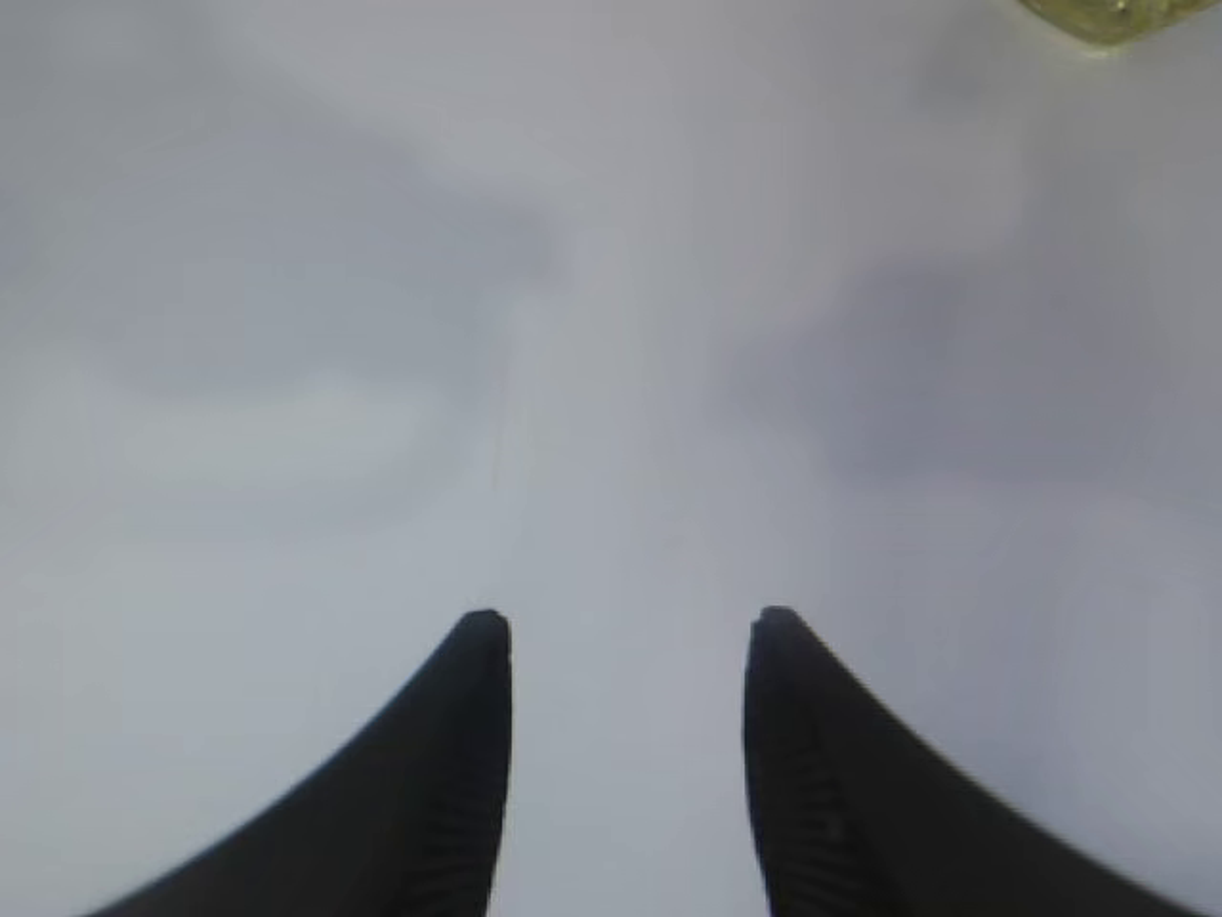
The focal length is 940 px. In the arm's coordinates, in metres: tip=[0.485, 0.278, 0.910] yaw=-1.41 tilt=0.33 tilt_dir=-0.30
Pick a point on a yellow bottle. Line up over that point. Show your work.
Yellow bottle: pixel (1104, 29)
Going straight down, the gripper lands at: (543, 504)
Error right in the picture ≈ 0.162 m
Error up in the picture ≈ 0.137 m
Picture right, in the arm's axes = (cos(yaw), sin(yaw)) = (cos(-1.41), sin(-1.41)) = (0.160, -0.987)
Picture up, in the arm's axes = (-sin(yaw), cos(yaw)) = (0.987, 0.160)
Move = error right * picture right + error up * picture up = 0.162 * (0.160, -0.987) + 0.137 * (0.987, 0.160) = (0.161, -0.138) m
Goal = tip + move = (0.485, 0.278) + (0.161, -0.138) = (0.646, 0.140) m
Length of the move = sqrt(0.161^2 + (-0.138)^2) = 0.212 m
Lined up already (within 0.02 m)? 0.212 >= 0.02, so no
